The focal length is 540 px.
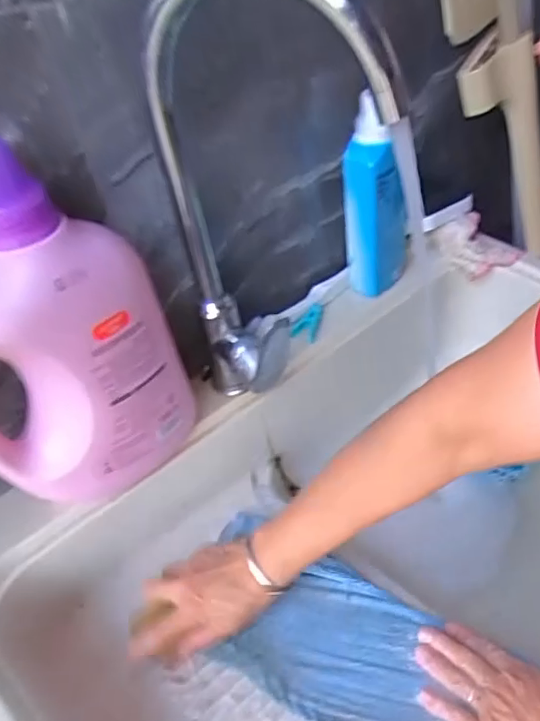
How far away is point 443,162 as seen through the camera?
0.816 metres

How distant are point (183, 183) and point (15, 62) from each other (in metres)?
0.118

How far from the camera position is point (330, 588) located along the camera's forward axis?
481 mm

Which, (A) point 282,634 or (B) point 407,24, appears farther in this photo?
(B) point 407,24

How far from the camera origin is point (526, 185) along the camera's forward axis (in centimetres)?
75.7

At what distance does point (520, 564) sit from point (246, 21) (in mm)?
564

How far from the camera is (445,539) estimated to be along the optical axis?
1.852 feet

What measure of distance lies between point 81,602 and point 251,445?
0.241 meters

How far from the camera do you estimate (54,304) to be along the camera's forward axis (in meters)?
0.424

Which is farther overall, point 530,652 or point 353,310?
point 353,310

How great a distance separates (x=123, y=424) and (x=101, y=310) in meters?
0.102

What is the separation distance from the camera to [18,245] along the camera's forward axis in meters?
0.413

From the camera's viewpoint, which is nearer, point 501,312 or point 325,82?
point 325,82

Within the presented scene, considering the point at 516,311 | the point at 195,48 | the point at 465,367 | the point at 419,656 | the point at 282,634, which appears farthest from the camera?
the point at 516,311

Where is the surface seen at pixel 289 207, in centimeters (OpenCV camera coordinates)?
(3.2, -15.7, 65.4)

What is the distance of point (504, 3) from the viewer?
66.5 cm

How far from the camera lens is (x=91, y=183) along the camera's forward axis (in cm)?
51.2

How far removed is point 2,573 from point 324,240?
497 millimetres

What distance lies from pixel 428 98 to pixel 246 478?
20.78 inches

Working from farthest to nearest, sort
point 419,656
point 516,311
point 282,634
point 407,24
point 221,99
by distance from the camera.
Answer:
1. point 516,311
2. point 407,24
3. point 221,99
4. point 282,634
5. point 419,656

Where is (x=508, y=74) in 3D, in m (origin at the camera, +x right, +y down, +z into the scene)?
(0.260, -0.292, 0.613)

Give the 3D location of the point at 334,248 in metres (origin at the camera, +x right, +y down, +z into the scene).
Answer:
(0.090, -0.131, 0.726)

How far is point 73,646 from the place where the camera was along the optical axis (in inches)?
19.32
